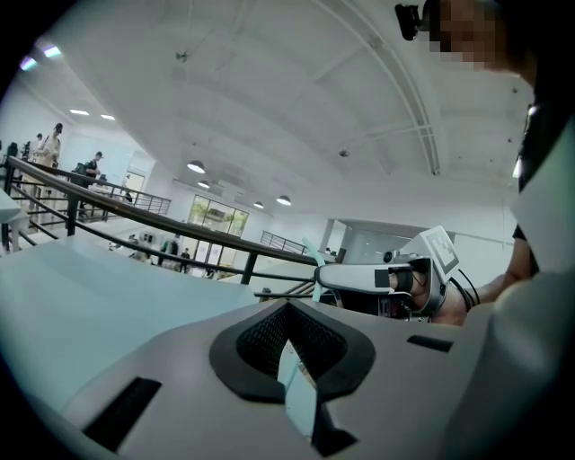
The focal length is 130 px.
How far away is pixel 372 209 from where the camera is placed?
10.610ft

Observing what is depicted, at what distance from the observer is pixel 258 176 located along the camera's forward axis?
546.8 cm

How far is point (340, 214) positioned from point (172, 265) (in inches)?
324.01

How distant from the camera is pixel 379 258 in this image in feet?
14.174

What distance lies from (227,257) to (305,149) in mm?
7141

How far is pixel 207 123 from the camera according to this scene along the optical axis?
3.075 meters

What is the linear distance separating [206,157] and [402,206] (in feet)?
22.619

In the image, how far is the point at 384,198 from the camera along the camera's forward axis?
117.33 inches

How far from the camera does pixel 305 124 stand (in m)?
2.606

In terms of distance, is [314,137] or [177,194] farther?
[177,194]

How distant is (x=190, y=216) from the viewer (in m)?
5.971

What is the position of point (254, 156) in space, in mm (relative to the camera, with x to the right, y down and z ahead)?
(-1114, -2555, 4339)

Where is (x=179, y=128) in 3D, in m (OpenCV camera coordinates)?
(-3.590, -3.381, 3.183)

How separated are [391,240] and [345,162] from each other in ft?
10.300

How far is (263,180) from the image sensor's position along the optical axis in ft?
18.616

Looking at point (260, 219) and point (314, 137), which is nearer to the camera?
point (314, 137)

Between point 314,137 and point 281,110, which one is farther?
point 314,137
